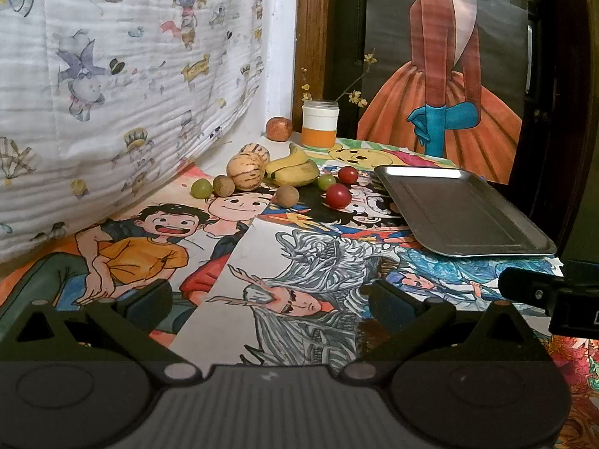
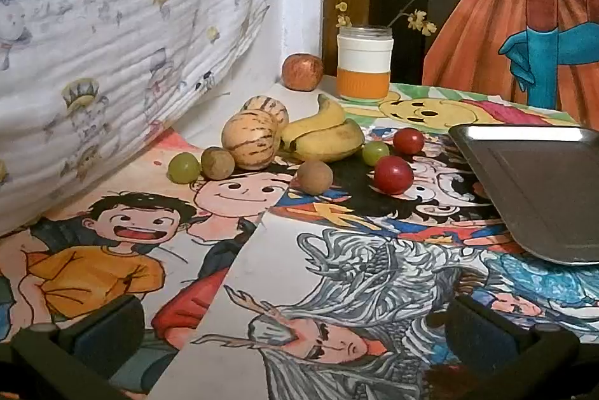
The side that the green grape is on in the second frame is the left.
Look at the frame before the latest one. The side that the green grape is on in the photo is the left.
